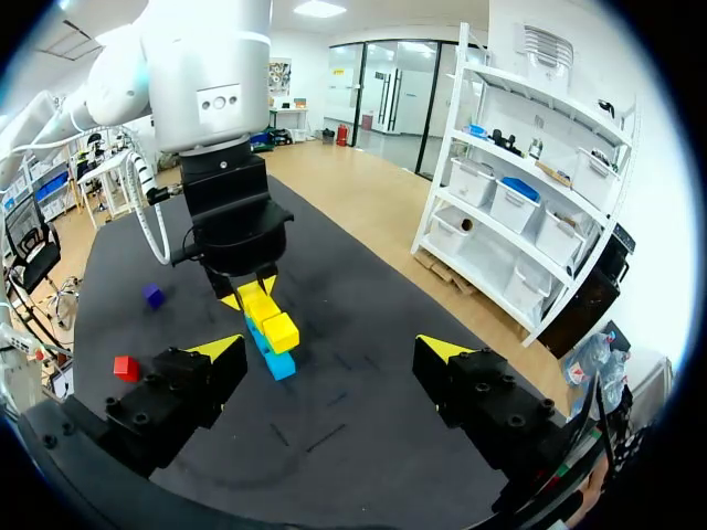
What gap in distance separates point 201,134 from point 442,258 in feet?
5.291

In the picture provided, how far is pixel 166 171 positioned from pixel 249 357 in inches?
160.07

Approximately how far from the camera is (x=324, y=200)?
224.1 centimetres

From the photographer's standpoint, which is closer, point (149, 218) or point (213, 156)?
point (213, 156)

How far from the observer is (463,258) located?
4.780 feet

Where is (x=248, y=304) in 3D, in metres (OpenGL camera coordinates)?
(-0.108, -0.056, -0.261)

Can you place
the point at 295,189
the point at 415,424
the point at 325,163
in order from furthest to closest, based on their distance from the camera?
the point at 325,163, the point at 295,189, the point at 415,424

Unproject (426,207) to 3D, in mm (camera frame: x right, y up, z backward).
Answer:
(602, 342, -1489)

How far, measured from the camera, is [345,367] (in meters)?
0.300

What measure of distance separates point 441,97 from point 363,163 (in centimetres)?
153.7

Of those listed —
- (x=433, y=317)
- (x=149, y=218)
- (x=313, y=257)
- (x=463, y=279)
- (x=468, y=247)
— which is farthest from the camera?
(x=468, y=247)

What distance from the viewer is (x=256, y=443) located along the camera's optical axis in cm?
19.9

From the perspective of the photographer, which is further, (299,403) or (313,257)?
(313,257)

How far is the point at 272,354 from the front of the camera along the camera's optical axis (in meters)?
0.269

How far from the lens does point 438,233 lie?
1.505 metres

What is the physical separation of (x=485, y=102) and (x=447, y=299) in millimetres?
1462

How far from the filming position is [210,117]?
10.9 cm

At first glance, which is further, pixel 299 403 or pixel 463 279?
pixel 463 279

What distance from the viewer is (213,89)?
9.9 cm

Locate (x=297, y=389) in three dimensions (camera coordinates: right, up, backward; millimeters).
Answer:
(-53, -173, -267)

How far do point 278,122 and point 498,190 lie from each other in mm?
4038

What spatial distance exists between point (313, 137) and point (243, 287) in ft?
15.209

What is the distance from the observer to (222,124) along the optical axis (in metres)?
0.117
